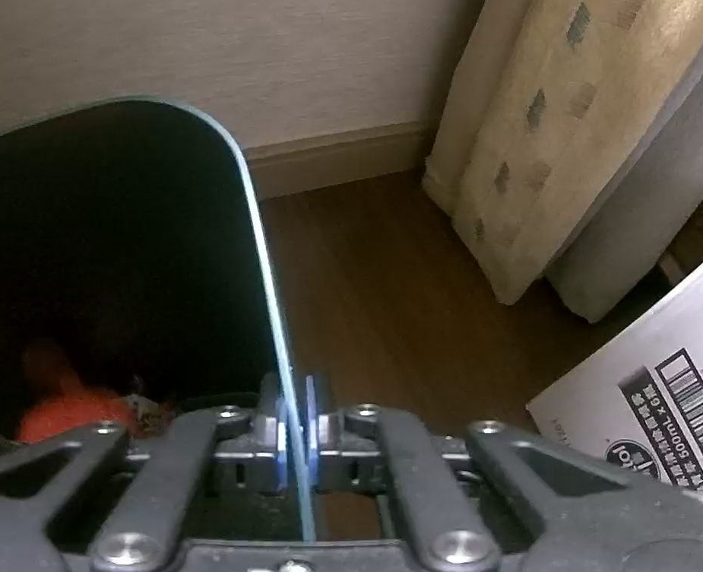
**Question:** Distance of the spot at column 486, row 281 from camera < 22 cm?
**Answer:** no

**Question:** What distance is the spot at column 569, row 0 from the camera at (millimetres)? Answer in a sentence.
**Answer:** The camera sees the spot at column 569, row 0 at a depth of 322 mm.

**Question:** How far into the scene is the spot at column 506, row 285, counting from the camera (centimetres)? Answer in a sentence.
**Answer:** The camera is separated from the spot at column 506, row 285 by 51.4 cm.

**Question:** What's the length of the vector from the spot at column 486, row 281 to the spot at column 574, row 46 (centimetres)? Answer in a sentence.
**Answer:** The spot at column 574, row 46 lies at a distance from the spot at column 486, row 281 of about 25.6 cm.

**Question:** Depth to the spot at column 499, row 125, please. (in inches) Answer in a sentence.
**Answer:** The distance from the camera to the spot at column 499, row 125 is 16.9 in.

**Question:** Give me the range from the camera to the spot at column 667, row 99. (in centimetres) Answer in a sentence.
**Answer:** In this image, the depth of the spot at column 667, row 99 is roughly 30.4 cm.

